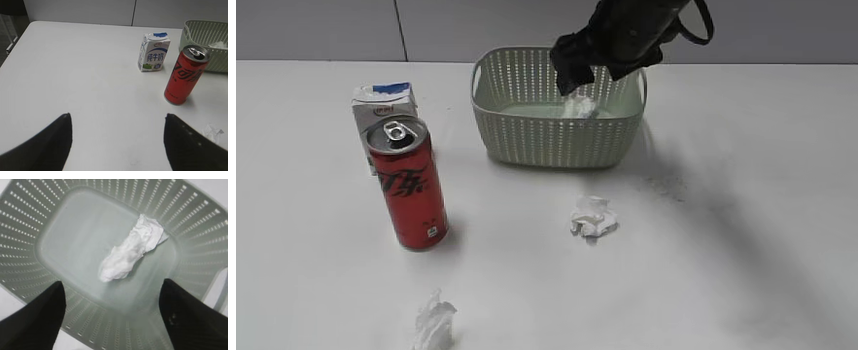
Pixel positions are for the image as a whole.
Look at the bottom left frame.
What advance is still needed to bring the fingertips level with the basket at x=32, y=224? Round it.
5 in.
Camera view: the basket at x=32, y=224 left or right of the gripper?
Left.
